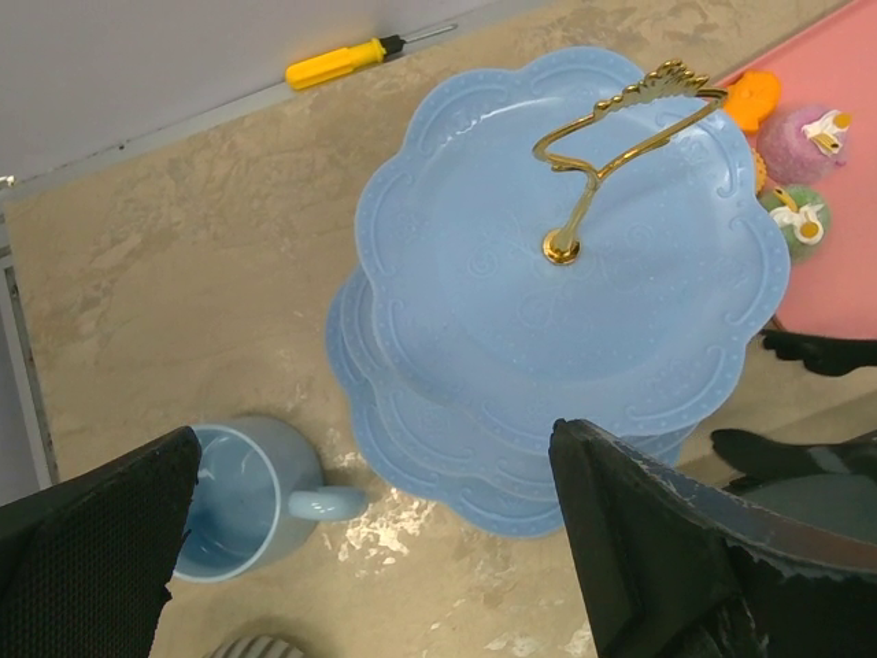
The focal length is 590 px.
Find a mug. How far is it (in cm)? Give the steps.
Pixel: (237, 495)
Endpoints: (267, 563), (285, 422)
Apparent size = √((285 − 267)² + (563 − 422)²) = 142 px
Physical size ≈ 9.5 cm
Depth = focal length × physical size ÷ apparent size = 590 × 9.5 ÷ 142 = 39.5 cm
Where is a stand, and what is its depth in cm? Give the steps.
Pixel: (566, 274)
Endpoints: (364, 188), (734, 385)
Apparent size = √((734 − 364)² + (385 − 188)²) = 419 px
Physical size ≈ 15.6 cm
Depth = focal length × physical size ÷ apparent size = 590 × 15.6 ÷ 419 = 22.0 cm
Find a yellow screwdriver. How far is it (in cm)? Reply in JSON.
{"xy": [352, 58], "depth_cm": 48.1}
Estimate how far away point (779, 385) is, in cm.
40.6
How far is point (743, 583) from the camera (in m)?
0.07
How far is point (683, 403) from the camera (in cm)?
20.7
